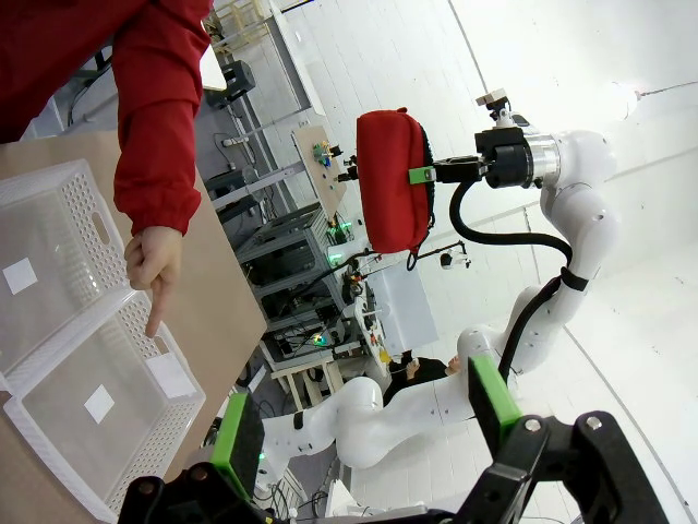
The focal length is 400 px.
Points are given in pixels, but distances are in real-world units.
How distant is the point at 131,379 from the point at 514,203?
400.7 cm

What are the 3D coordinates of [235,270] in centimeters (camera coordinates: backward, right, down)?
(-101.0, -30.3, 0.3)

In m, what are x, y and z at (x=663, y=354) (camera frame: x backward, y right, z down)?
(-2.545, 2.640, 0.719)

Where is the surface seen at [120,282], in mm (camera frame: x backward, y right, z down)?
(-528, -346, 20)

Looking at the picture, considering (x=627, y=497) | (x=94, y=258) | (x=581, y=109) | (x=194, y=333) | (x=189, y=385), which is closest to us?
(x=627, y=497)

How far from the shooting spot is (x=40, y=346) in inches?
15.29

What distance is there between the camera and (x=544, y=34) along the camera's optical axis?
3.138 metres

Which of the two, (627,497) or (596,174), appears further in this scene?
(596,174)

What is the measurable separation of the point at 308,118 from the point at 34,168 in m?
3.675

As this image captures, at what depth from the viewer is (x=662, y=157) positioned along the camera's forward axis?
10.942 feet

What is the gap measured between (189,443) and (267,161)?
375.3cm

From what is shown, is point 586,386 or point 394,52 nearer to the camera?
point 586,386

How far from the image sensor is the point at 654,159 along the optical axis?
3366mm

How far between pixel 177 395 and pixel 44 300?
0.917 feet

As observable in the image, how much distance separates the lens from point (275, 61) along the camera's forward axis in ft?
11.934

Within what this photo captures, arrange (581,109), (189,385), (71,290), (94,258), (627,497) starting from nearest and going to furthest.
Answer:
1. (627,497)
2. (71,290)
3. (94,258)
4. (189,385)
5. (581,109)

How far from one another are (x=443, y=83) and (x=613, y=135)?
192.4cm

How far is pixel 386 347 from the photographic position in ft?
9.779

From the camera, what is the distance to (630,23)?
2.855 meters

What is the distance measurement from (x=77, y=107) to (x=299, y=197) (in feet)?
8.680

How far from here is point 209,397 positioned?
72.4cm

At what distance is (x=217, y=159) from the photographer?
10.157 feet
